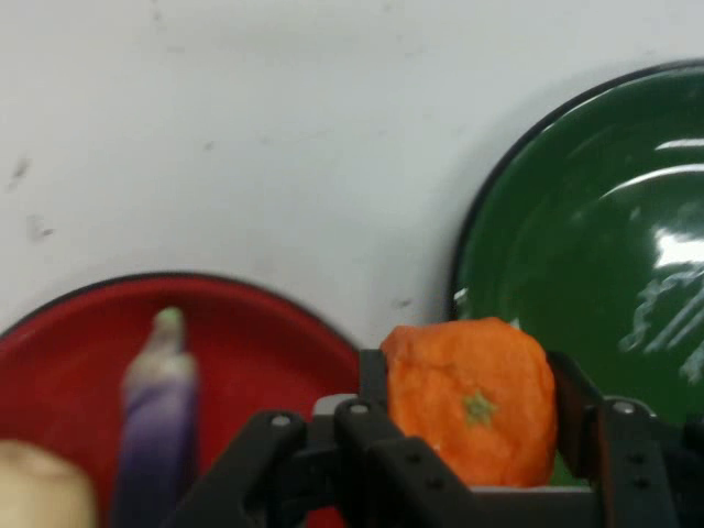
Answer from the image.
<question>Where along the depth axis is point column 398, row 167, counting from the camera?</question>
<answer>32.1 centimetres</answer>
<question>What is the distance between the camera and the orange at column 470, row 399?</question>
<answer>15.9 centimetres</answer>
<question>Of point column 256, row 221 and the eggplant at column 160, row 424, which lies nearer to the camera?</question>
<answer>The eggplant at column 160, row 424</answer>
<question>Give the 3D distance separating the orange at column 470, row 399 and the eggplant at column 160, row 424.</question>
<answer>16.4 centimetres</answer>
<question>What distance separates the red plate at column 253, row 352 from the camera?</question>
<answer>30.1 centimetres</answer>
<question>From the viewpoint of this shot, is point column 331, row 356 under 50 centimetres away?</question>
<answer>Yes</answer>
<question>How far back from the lens is point column 103, row 98?</question>
<answer>35.3 centimetres</answer>
